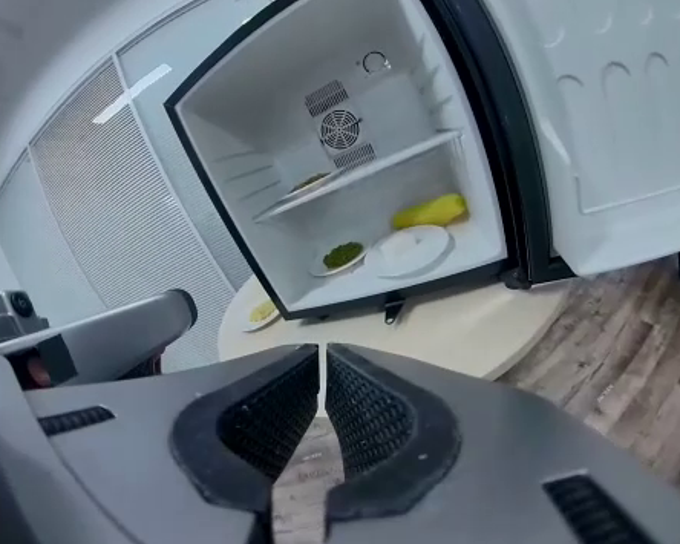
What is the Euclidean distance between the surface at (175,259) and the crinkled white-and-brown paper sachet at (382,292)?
no crinkled white-and-brown paper sachet in view
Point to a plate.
(264,307)
